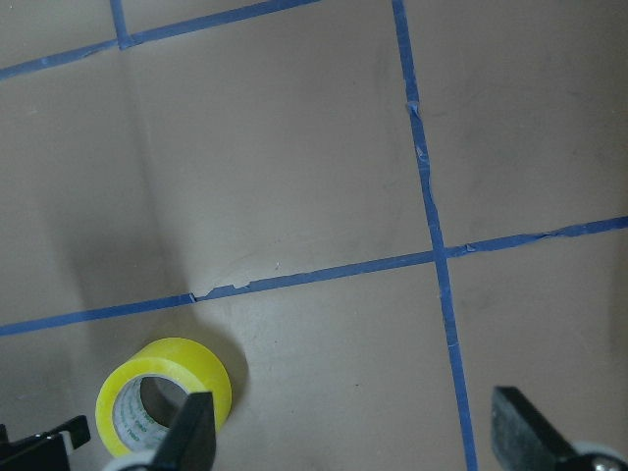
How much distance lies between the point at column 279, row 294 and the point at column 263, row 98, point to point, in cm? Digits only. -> 17.8
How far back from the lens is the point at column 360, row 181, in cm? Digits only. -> 40.2
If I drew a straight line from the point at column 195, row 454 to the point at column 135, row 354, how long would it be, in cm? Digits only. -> 33.3
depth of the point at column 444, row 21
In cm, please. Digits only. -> 37.9
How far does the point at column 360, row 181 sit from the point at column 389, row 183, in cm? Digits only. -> 2.5
